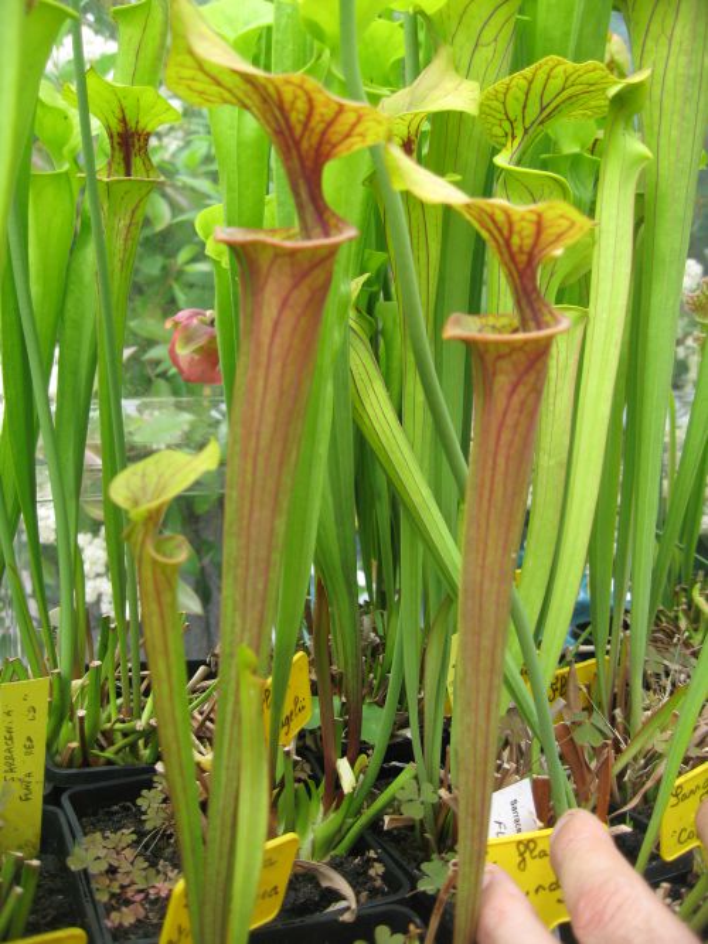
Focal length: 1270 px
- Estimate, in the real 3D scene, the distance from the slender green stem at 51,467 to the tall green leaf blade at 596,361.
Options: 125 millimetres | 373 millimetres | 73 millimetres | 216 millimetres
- 373 millimetres
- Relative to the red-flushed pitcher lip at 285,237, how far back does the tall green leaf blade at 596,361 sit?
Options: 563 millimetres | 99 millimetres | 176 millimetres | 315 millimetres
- 176 millimetres
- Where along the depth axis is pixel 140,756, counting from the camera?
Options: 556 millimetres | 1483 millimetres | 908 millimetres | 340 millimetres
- 908 millimetres
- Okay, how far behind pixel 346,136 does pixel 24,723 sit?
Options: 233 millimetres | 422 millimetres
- 233 millimetres
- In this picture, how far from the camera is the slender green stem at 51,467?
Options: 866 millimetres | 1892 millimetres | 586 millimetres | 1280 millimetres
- 866 millimetres
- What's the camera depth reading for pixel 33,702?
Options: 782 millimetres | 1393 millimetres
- 782 millimetres
